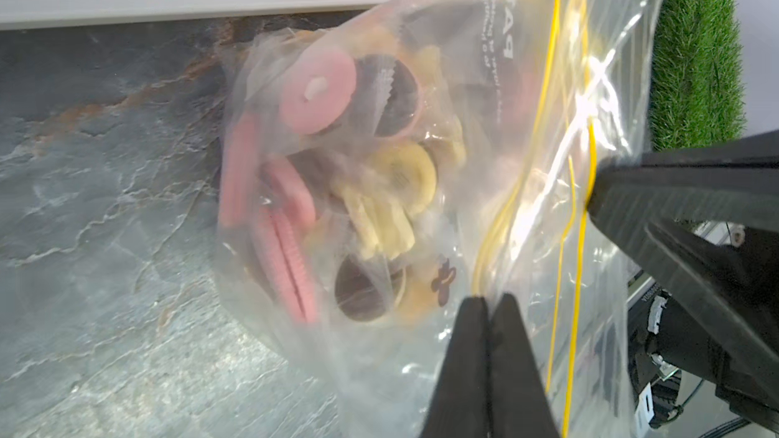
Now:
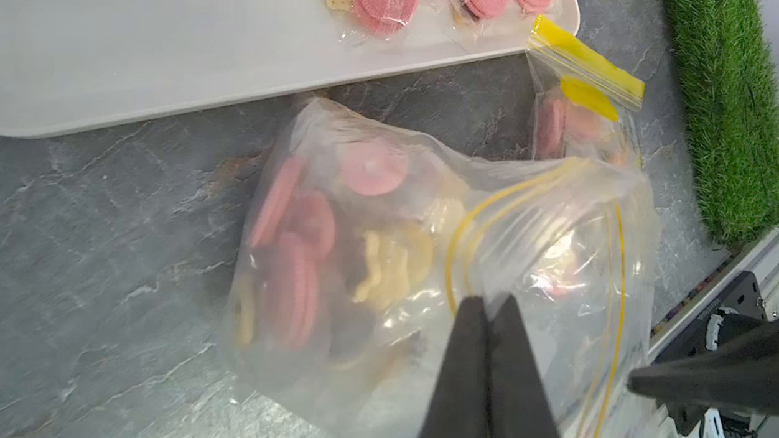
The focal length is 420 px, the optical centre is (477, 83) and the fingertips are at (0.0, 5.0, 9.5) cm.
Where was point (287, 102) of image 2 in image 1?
[171, 32]
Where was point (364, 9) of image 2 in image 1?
out of view
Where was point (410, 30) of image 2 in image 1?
out of view
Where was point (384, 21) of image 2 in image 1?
out of view
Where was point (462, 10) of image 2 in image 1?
out of view
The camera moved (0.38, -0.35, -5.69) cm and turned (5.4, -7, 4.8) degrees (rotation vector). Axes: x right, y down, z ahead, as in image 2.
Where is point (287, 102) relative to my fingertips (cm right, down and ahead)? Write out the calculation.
Match in image 1: (171, 32)
Lens distortion: small
With the camera's turn undone = (171, 32) rotated by (-5.4, 7, -4.8) degrees = (243, 96)
Shift in x = 243 - 287 = -44 px
Pixels from centre = 243 - 477 = -234 px
Depth = (focal length * move right - pixels from centre * move ahead) / shift = (420 * 0.38 - (-234) * (-5.69)) / (-44) = (159.6 - 1331.46) / (-44) = -1171.86 / (-44) = 26.6 cm
Right of the camera = (x - centre x) * depth / focal length = (287 - 477) * 26.6 / 420 = -12.0 cm
Down from the camera = (y - centre y) * depth / focal length = (102 - 83) * 26.6 / 420 = 1.2 cm
From the fingertips = (right, down, depth) - fingertips = (-12.0, 1.2, 26.6) - (0.0, 5.0, 9.5) = (-12.0, -3.8, 17.1) cm
Between the fingers? no
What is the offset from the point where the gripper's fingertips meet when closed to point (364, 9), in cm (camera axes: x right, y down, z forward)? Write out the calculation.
Match in image 1: out of view, so can't triangulate
Depth by eye: about 28.5 cm
Right of the camera: about -7.6 cm
Down from the camera: about -4.7 cm
From the fingertips = (right, down, depth) - fingertips = (-7.6, -4.7, 28.5) - (0.0, 5.0, 9.5) = (-7.6, -9.7, 19.0) cm
Between the fingers? no
